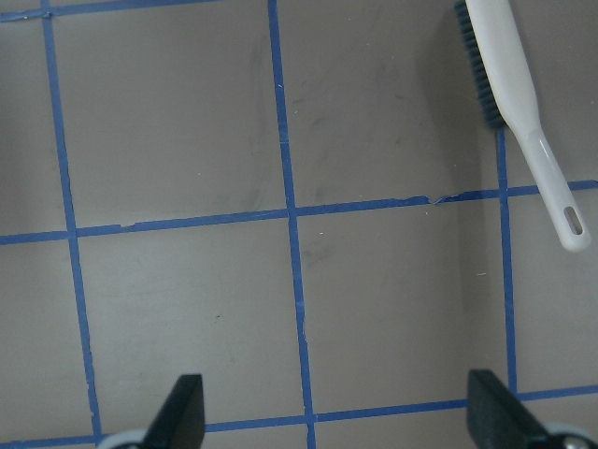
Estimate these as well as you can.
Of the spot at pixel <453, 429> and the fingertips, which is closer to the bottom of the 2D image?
The spot at pixel <453, 429> is nearer the bottom of the 2D image than the fingertips.

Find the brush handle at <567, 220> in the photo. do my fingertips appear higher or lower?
In the photo, the fingertips appear lower than the brush handle at <567, 220>.

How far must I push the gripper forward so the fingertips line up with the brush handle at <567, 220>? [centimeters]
The forward distance from the fingertips along the gripper's axis to the brush handle at <567, 220> is 25.0 cm.

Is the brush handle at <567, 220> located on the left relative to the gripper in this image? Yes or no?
no

